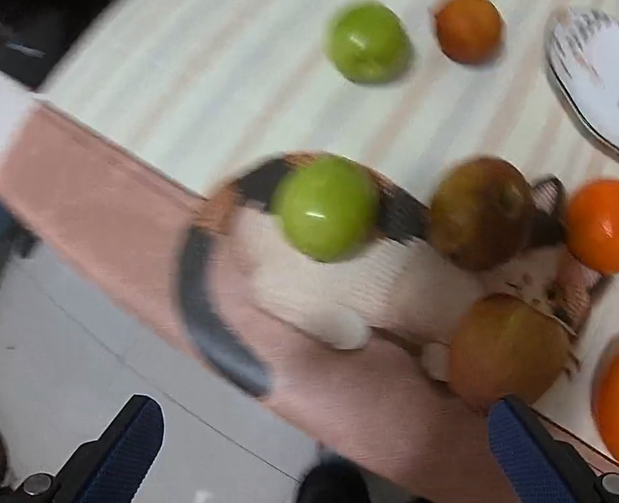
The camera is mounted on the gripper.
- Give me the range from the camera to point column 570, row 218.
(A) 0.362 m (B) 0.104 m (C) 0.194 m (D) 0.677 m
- C
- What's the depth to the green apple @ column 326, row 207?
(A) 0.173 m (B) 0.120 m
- A
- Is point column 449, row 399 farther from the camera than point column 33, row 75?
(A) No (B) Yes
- A
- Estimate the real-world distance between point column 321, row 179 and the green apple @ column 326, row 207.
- 0.012 m.
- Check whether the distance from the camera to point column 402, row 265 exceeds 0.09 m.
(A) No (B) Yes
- B
